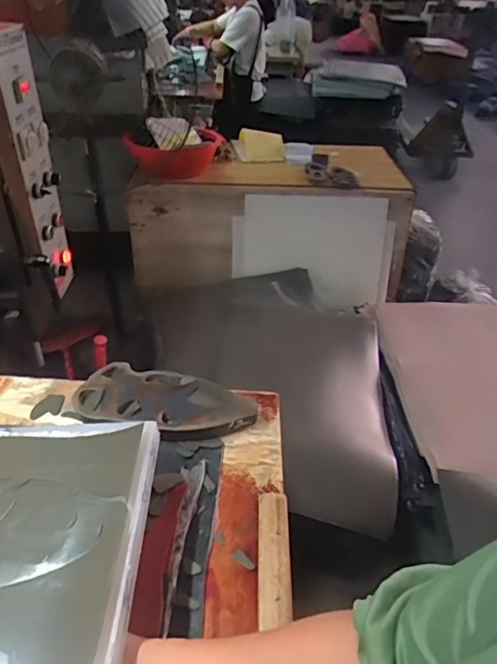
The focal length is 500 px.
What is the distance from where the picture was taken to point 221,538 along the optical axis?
56.0cm

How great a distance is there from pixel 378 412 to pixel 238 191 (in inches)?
48.11

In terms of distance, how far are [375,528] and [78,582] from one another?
4.014 ft

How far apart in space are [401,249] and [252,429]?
205.6 centimetres

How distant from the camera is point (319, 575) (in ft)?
5.228

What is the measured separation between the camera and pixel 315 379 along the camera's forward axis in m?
1.829

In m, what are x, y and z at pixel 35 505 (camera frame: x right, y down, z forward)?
(-0.198, 0.161, 0.468)

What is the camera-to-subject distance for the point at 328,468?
1570 millimetres

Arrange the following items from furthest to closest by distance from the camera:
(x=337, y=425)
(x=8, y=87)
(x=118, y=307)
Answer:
1. (x=118, y=307)
2. (x=337, y=425)
3. (x=8, y=87)

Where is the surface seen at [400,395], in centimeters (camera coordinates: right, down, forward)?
(55.4, 23.1, 182.9)

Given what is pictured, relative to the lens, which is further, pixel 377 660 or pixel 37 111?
pixel 37 111

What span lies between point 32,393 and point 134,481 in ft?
1.072

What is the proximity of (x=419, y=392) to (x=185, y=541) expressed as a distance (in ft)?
4.781

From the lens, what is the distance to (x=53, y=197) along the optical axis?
39.74 inches

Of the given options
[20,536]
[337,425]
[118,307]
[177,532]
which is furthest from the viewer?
[118,307]

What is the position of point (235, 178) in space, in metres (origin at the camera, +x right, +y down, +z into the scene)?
(-0.068, -0.781, 2.564)

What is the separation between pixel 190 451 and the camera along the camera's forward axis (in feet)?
2.137

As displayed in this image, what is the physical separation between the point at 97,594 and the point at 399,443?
141.9 centimetres

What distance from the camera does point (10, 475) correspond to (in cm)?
50.3

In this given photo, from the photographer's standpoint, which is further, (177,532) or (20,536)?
(177,532)

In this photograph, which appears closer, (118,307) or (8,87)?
(8,87)

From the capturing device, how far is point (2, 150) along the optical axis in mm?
826

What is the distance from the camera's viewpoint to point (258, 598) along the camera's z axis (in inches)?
19.42
